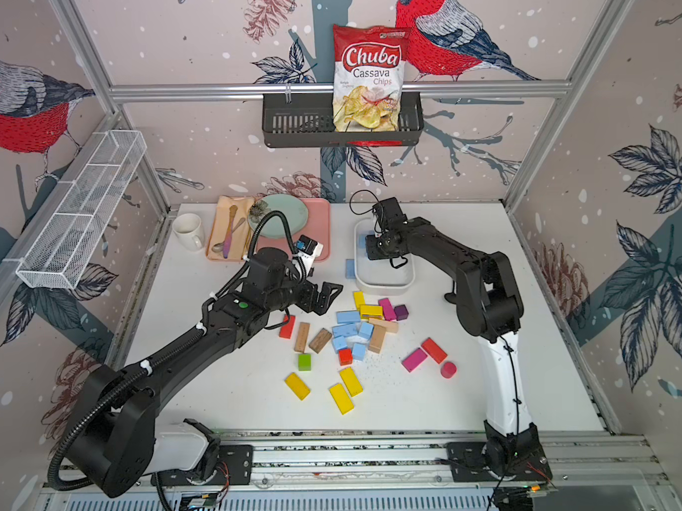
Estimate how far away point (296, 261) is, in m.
0.700
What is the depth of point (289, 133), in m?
0.941
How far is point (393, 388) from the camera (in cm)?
84.7
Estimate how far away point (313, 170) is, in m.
1.169
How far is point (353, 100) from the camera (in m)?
0.886
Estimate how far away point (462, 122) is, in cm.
105.0
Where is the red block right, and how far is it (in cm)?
(433, 350), 89.5 cm
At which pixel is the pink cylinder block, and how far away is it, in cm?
(448, 369), 85.9 cm
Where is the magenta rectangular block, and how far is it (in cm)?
(389, 312), 95.4 cm
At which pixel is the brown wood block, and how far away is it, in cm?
(323, 335), 91.6 cm
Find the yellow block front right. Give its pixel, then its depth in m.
(353, 384), 0.850 m
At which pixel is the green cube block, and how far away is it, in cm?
(304, 361), 87.8 cm
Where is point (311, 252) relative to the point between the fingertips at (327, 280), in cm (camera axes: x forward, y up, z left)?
-9.4, 6.7, 3.5
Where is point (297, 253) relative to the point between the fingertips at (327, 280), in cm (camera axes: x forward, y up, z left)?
-12.1, 6.8, 6.1
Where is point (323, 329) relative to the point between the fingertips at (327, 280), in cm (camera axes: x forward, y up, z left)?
11.4, -14.1, 0.7
